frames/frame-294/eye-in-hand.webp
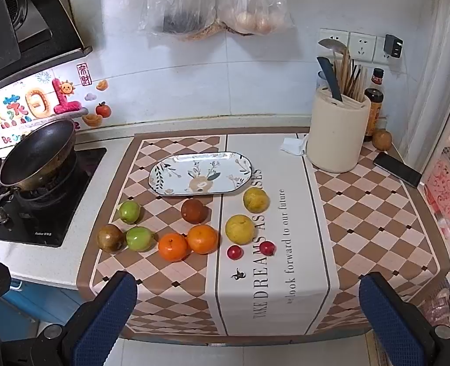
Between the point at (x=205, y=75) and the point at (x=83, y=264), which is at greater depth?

The point at (x=205, y=75).

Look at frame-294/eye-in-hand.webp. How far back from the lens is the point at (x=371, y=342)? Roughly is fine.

39 in.

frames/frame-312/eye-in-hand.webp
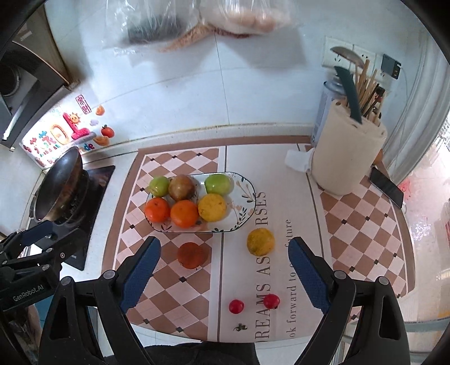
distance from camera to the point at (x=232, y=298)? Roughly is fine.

12 in.

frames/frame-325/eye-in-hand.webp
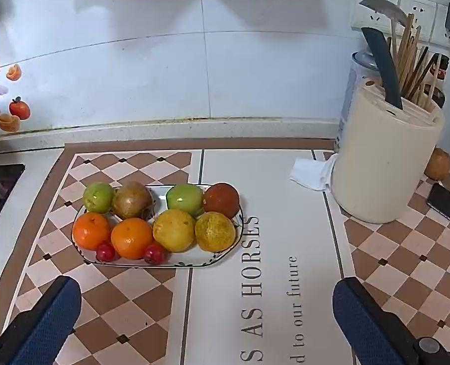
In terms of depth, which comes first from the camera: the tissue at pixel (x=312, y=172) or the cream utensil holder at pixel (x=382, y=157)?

The cream utensil holder.

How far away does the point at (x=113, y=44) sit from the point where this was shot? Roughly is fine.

20 in.

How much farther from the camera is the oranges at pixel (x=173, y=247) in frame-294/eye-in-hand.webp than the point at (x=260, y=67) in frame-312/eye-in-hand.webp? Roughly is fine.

8 in.

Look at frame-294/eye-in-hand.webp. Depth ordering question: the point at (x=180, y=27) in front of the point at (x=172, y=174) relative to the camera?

Yes.

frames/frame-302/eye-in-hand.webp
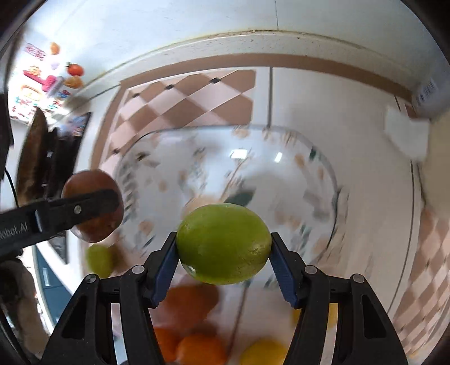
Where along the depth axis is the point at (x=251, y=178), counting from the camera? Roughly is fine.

7 in.

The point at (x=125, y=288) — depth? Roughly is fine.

2 in.

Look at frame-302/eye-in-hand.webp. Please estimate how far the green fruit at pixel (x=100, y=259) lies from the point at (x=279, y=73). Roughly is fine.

15 in.

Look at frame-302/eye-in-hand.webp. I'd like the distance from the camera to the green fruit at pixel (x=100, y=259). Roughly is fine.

8 in.

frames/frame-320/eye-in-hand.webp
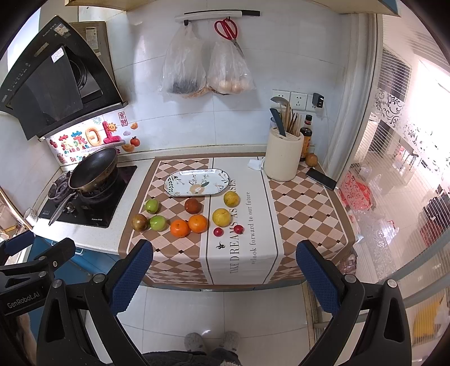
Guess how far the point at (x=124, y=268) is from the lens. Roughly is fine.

3 in.

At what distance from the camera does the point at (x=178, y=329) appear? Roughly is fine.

36 in.

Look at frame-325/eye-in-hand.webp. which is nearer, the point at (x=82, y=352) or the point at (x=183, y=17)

The point at (x=82, y=352).

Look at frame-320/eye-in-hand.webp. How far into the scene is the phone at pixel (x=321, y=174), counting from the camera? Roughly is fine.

30 in.

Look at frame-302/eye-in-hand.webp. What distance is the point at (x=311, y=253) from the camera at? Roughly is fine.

6 in.

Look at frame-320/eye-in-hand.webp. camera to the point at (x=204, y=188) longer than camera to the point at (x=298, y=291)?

No.

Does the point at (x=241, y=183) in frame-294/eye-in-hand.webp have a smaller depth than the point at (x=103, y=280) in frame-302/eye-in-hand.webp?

No.

